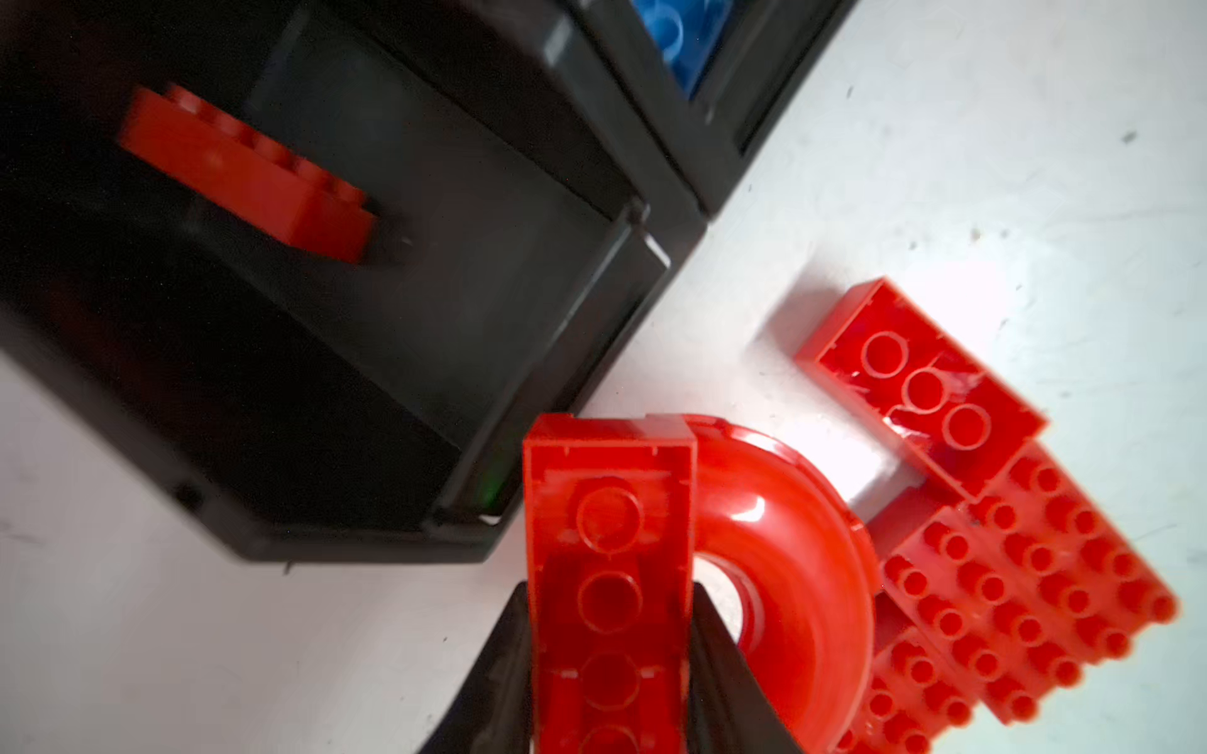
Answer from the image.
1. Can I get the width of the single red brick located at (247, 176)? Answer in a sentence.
The width across the single red brick located at (247, 176) works out to 2.4 cm.
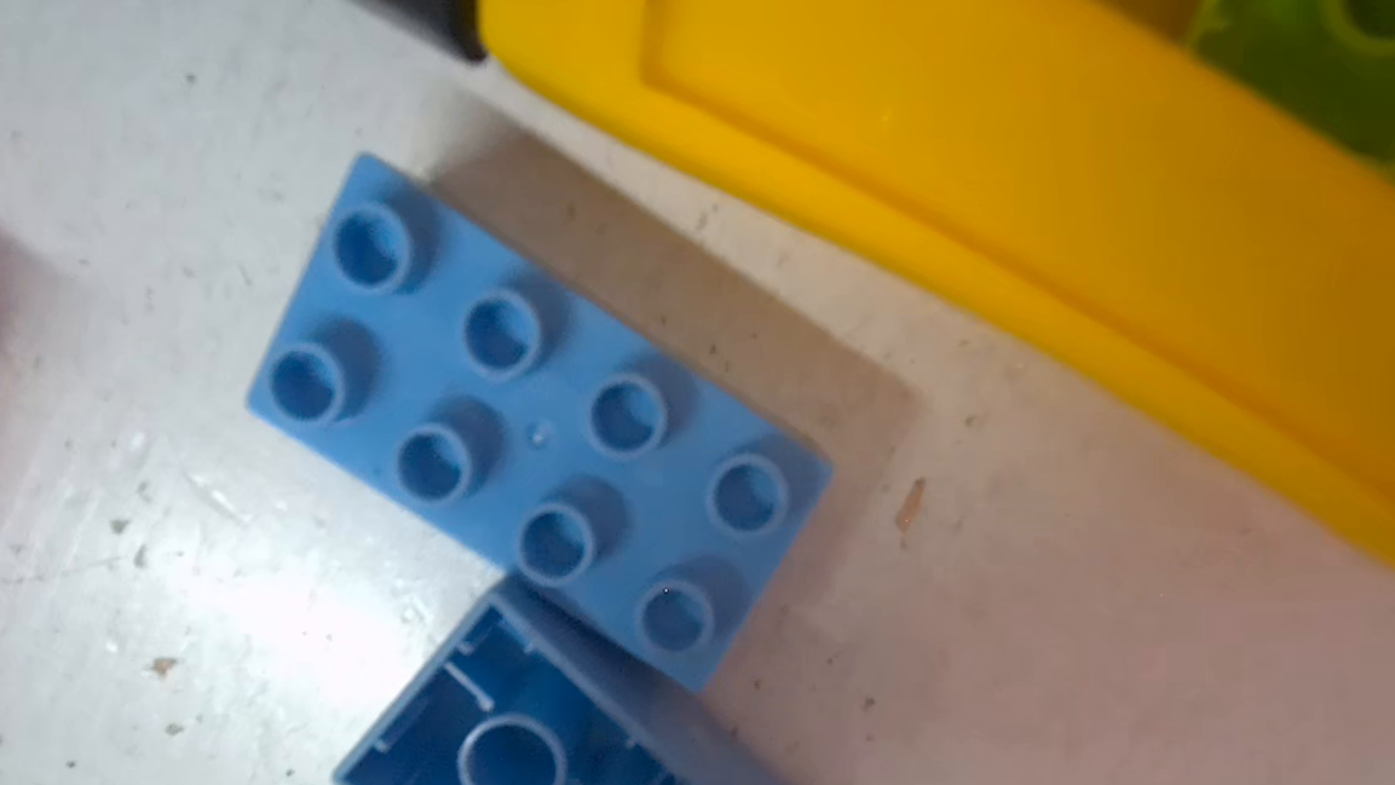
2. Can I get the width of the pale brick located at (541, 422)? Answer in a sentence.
The width across the pale brick located at (541, 422) works out to 3.2 cm.
